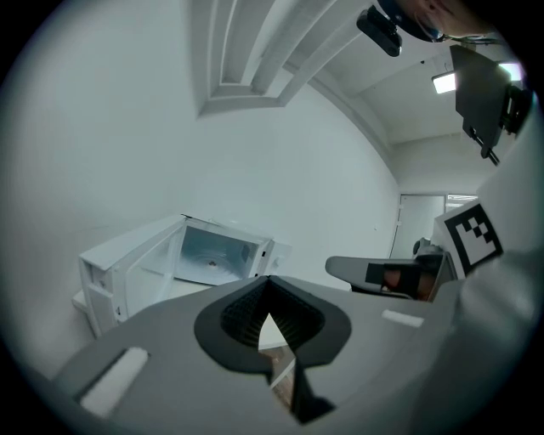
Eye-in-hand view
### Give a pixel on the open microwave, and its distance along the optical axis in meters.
(212, 254), 0.647m

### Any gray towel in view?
no

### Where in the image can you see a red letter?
not found

